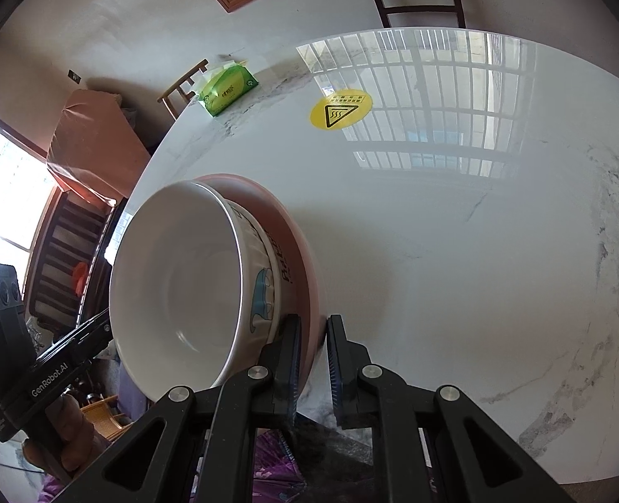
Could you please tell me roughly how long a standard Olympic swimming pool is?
About 50 metres
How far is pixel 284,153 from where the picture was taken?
about 345 millimeters
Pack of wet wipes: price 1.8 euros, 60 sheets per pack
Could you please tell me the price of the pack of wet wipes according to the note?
1.8 euros
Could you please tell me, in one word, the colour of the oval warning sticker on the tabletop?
Yellow
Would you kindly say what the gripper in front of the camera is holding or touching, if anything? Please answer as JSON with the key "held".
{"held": "stack of bowls"}
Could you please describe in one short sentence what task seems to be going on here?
Stacked bowls are being handled with a gripper at a table.
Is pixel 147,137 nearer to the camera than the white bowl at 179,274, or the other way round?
the white bowl at 179,274
